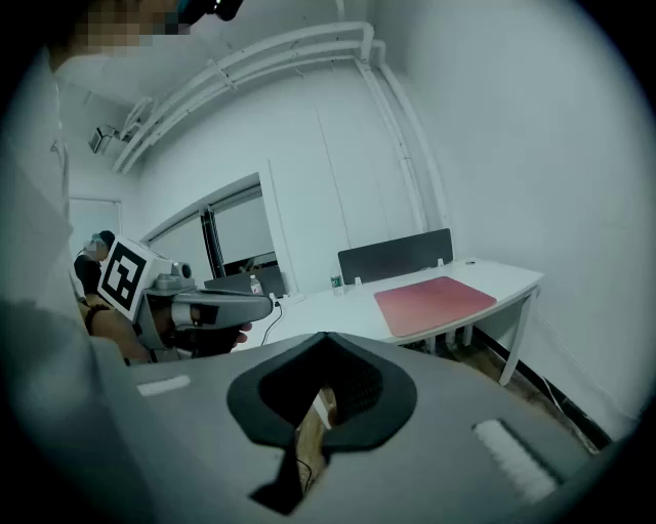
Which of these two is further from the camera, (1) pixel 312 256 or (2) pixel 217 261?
(2) pixel 217 261

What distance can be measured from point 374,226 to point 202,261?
5.696 ft

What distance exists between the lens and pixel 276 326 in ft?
2.27

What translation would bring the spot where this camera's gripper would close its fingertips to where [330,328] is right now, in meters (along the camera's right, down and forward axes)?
(0.015, 0.232, 0.493)

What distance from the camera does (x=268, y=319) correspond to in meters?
0.79

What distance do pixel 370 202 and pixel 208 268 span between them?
5.541 feet

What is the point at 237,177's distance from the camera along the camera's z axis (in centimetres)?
111.5

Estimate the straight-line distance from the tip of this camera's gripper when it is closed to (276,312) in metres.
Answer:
0.86

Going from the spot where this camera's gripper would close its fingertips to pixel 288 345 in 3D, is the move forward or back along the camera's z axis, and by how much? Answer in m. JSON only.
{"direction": "back", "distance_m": 0.020}

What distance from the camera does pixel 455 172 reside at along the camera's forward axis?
88.7cm

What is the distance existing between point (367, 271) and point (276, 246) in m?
0.69

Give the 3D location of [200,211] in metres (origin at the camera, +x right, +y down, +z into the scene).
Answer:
(-1.356, -0.497, 1.328)

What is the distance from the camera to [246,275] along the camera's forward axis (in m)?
1.10

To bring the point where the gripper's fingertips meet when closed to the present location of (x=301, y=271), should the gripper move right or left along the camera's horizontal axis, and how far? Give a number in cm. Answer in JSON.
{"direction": "left", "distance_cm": 19.6}

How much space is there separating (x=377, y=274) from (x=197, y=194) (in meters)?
1.76

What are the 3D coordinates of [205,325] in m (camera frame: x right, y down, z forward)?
(-0.131, 0.073, 0.132)

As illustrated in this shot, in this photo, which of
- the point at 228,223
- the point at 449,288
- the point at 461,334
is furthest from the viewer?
the point at 228,223

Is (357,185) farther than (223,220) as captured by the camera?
No

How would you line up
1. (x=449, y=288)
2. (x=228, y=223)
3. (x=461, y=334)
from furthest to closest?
(x=228, y=223) → (x=461, y=334) → (x=449, y=288)

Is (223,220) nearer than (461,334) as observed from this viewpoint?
No

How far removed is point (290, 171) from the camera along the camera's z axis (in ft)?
3.54

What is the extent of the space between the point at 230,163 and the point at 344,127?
101.9 centimetres

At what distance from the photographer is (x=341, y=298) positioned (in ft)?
2.89

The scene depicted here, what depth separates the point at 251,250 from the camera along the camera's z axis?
1.38 m

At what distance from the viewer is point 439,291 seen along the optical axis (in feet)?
2.10

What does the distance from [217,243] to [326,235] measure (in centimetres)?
116.4

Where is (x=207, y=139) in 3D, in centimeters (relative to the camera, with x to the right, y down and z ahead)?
(-122.5, -120.4, 109.4)
